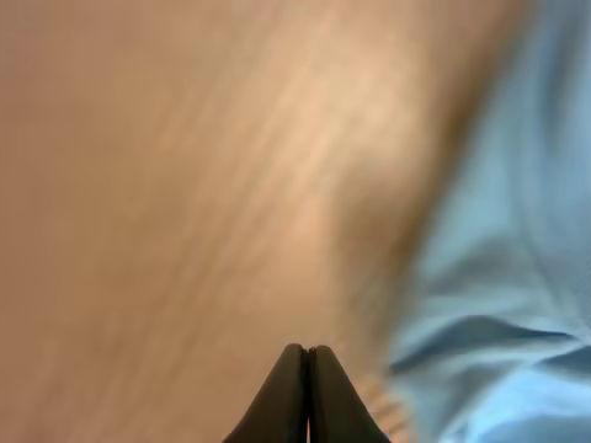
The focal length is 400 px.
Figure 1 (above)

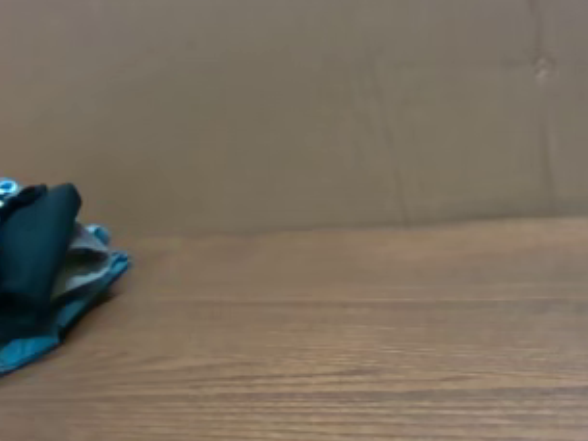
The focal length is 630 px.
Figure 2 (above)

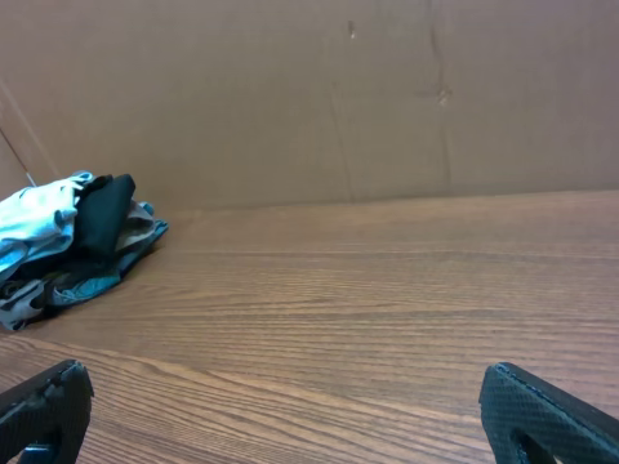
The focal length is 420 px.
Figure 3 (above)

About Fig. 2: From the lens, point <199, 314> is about 59.0 centimeters away.
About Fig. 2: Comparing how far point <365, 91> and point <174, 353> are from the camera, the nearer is point <174, 353>.
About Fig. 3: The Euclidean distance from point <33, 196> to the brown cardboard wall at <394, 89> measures 52.8 centimeters.
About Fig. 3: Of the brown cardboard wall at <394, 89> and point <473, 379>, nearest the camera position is point <473, 379>.
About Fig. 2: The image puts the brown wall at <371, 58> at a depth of 61.3 centimeters.
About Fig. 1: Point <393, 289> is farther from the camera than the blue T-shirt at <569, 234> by 2.2 centimeters.
